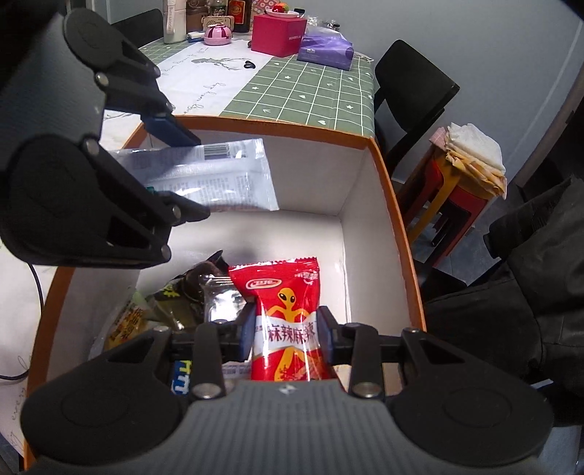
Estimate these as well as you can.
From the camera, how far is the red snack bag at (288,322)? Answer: 13.4 cm.
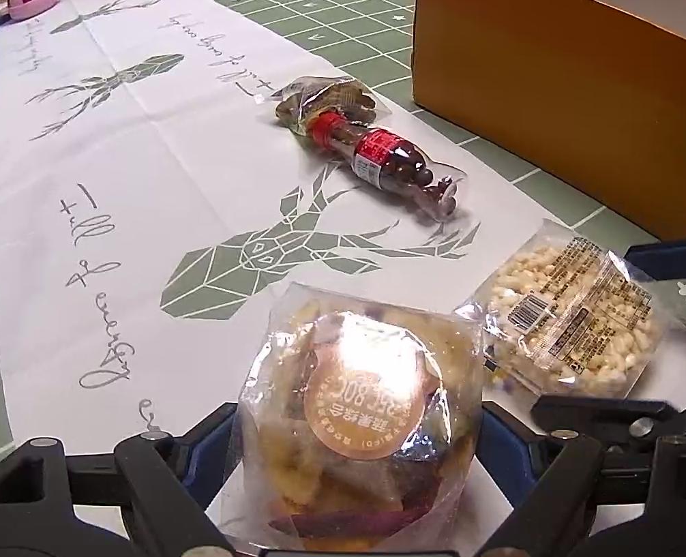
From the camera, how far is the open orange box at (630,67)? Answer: 21.2 cm.
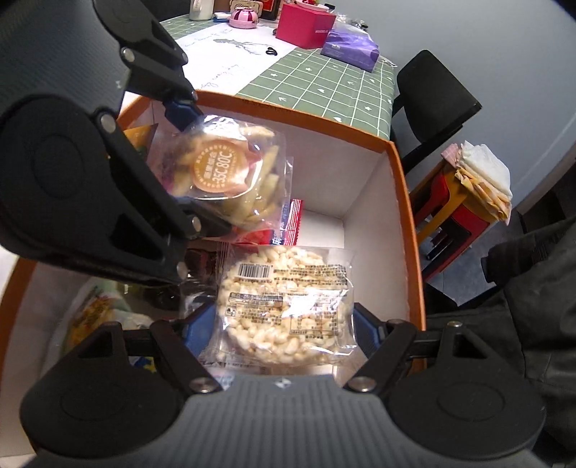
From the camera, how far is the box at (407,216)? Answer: 15.8 cm.
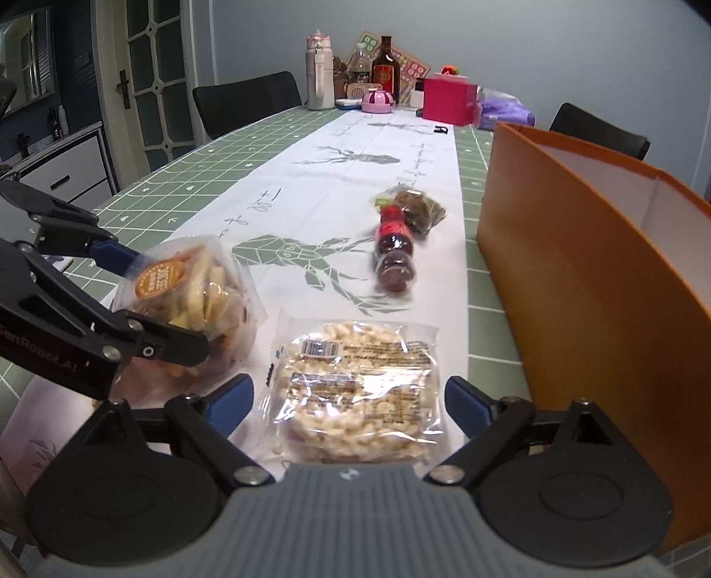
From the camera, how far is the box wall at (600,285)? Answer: 11.1 cm.
